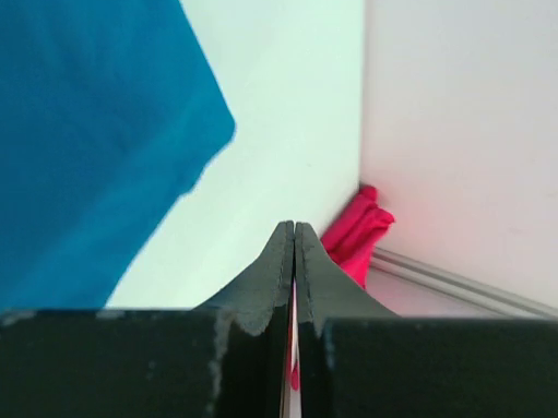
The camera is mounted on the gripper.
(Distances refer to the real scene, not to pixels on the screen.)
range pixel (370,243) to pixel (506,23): 11.7 inches
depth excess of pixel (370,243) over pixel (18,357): 20.4 inches
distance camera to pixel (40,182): 5.7 inches
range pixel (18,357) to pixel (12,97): 4.7 inches
